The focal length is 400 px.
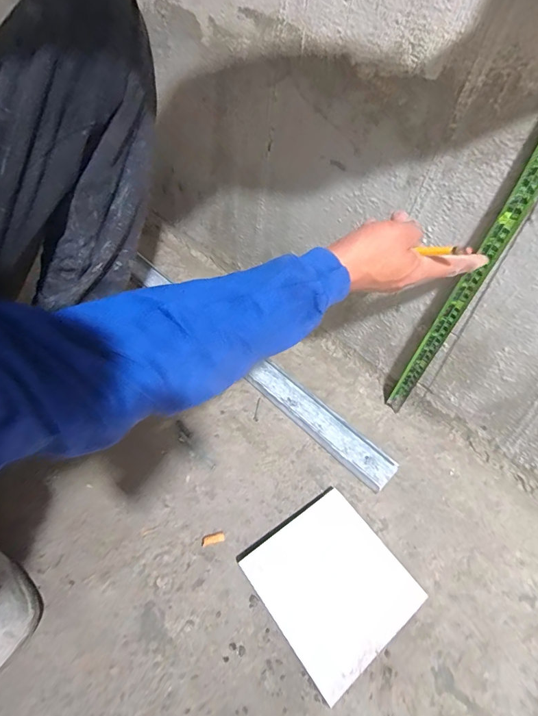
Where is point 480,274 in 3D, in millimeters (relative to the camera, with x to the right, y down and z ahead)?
(228, -90, 429)

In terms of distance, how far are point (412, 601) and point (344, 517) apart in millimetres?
109

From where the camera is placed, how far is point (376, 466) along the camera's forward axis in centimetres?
54.6

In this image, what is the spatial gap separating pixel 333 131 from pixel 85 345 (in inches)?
16.13

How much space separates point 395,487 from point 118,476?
36.5 cm

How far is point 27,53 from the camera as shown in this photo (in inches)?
14.50

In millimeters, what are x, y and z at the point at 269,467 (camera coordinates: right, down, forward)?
(1, 148, 541)

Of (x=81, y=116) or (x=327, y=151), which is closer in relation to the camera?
(x=81, y=116)

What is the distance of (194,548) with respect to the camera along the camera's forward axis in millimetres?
468

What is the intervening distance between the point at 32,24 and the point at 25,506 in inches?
19.85

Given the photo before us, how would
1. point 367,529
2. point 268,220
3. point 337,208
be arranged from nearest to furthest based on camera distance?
point 367,529 < point 337,208 < point 268,220

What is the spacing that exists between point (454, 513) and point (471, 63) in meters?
0.494

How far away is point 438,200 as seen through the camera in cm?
43.5

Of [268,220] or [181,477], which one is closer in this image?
[181,477]

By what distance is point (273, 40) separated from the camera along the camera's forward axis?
483 millimetres

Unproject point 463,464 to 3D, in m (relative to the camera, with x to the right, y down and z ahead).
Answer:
(0.273, 0.149, 0.560)

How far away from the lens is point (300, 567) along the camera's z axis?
0.452m

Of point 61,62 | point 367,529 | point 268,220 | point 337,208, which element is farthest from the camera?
point 268,220

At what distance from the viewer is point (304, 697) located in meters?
0.388

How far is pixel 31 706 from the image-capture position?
0.371 meters

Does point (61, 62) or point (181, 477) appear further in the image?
point (181, 477)

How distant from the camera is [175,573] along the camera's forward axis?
451mm

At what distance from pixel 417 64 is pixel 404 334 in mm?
308
